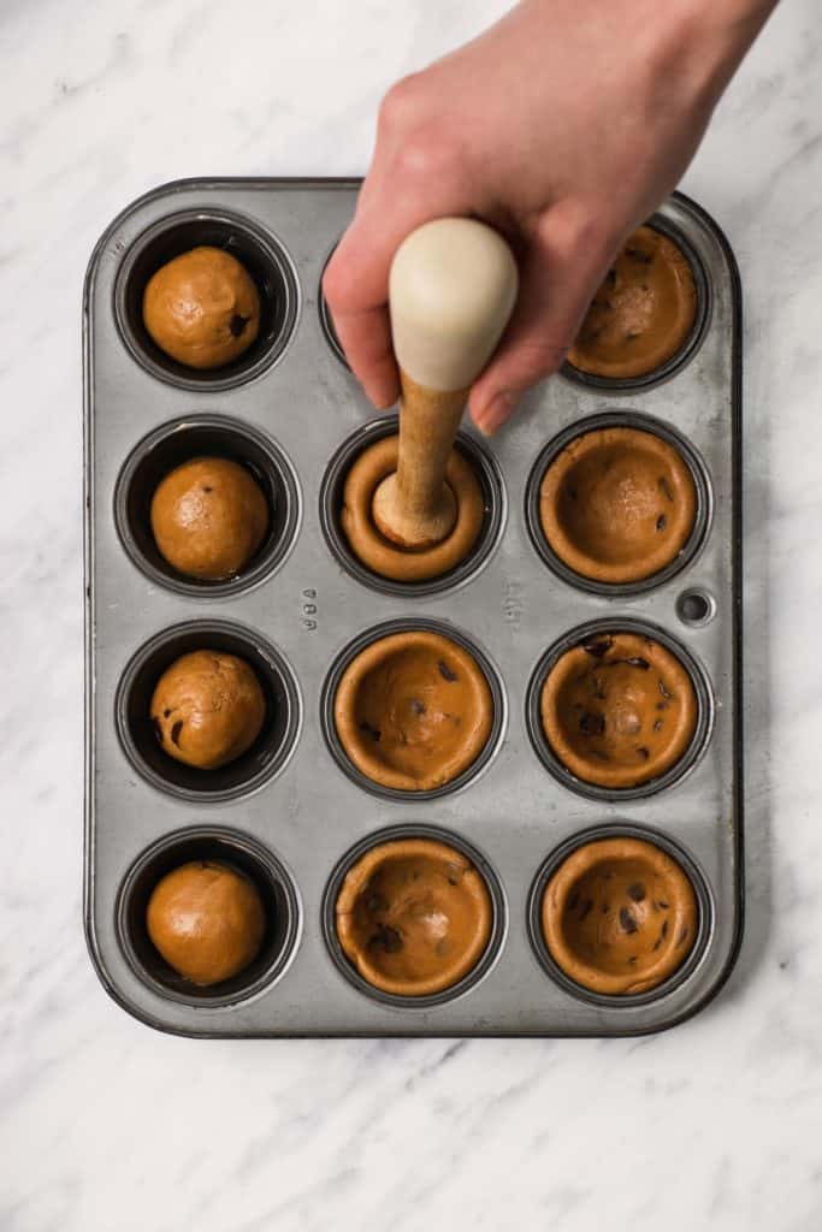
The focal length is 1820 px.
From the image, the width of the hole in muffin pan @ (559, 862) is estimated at 5.5 cm.
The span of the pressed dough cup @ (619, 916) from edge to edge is 4.8 cm.
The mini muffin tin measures 20.3 cm across.
